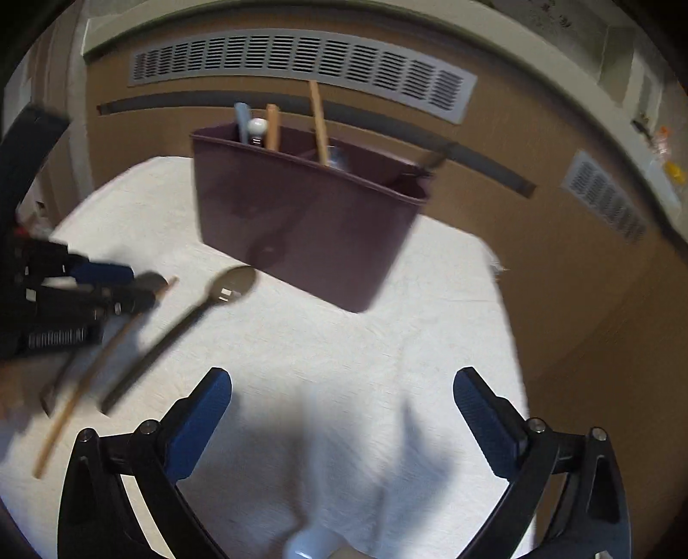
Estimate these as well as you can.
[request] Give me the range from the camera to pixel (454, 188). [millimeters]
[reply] 336 millimeters
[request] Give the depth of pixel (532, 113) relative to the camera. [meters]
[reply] 0.226 meters
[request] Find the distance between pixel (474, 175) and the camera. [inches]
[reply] 12.4 inches
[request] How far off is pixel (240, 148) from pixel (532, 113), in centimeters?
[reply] 36.6 centimeters
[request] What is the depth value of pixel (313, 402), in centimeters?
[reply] 15.2 centimeters
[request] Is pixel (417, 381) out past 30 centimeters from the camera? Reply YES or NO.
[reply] NO
